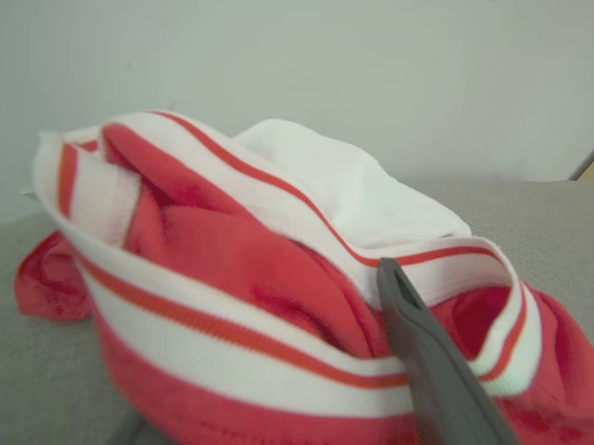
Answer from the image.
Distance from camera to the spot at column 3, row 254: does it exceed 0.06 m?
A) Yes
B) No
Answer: A) Yes
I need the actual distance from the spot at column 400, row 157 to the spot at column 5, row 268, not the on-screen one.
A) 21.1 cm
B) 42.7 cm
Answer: B) 42.7 cm
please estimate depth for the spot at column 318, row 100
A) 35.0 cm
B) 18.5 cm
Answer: A) 35.0 cm
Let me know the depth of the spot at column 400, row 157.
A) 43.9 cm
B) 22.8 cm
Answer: A) 43.9 cm
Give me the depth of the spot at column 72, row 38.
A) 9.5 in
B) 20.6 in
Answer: A) 9.5 in
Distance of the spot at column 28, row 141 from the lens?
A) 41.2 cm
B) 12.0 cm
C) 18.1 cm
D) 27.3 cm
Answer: D) 27.3 cm
